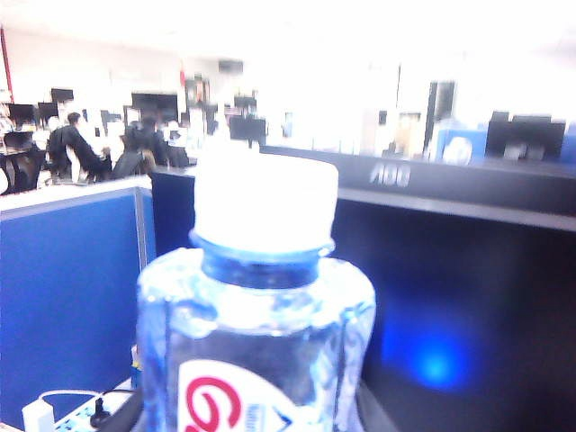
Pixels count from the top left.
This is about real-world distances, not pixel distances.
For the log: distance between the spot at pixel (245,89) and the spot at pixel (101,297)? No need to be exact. 4658 mm
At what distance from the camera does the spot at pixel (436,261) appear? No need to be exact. 473 mm
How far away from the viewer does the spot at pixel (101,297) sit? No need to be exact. 853 mm
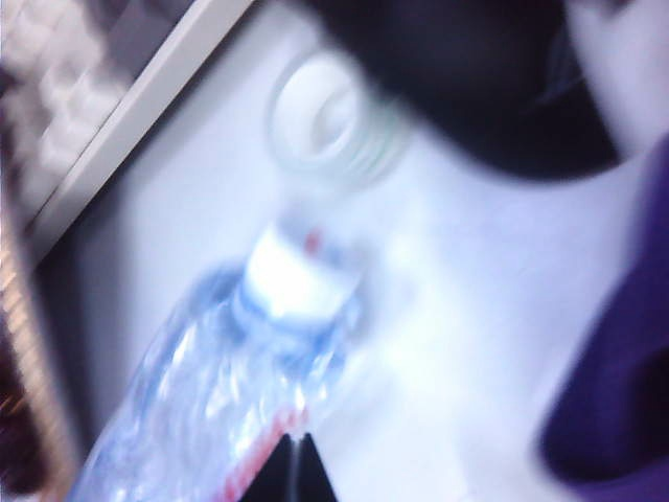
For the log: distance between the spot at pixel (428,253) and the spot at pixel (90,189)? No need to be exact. 170 mm
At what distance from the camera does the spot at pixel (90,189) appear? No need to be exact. 230 mm
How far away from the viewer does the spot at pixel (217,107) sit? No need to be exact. 209 mm
